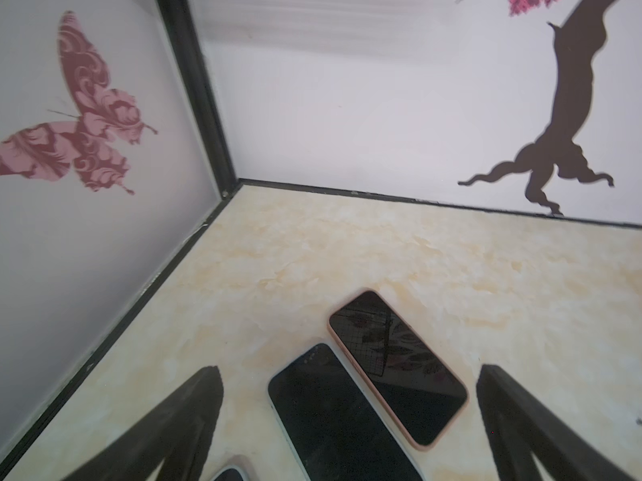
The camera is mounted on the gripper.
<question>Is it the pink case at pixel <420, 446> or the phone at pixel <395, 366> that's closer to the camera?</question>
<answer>That would be the pink case.</answer>
